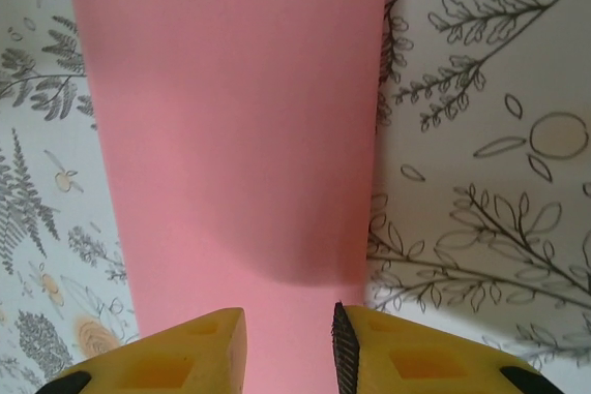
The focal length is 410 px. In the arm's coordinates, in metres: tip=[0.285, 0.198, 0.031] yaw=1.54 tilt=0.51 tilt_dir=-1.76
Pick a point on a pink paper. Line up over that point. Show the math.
Pink paper: pixel (230, 33)
Going straight down, the gripper lands at: (325, 280)
Error right in the picture ≈ -0.026 m
Error up in the picture ≈ 0.063 m
Picture right, in the arm's axes = (cos(yaw), sin(yaw)) = (cos(1.54), sin(1.54)) = (0.031, 1.000)
Picture up, in the arm's axes = (-sin(yaw), cos(yaw)) = (-1.000, 0.031)
Move = error right · picture right + error up · picture up = -0.026 · (0.031, 1.000) + 0.063 · (-1.000, 0.031) = (-0.064, -0.024) m
Target = tip + move = (0.285, 0.198) + (-0.064, -0.024) = (0.221, 0.174) m
Distance to move = √((-0.064)² + (-0.024)²) = 0.068 m
Lined up already (within 0.02 m)? 0.068 ≥ 0.02, so no
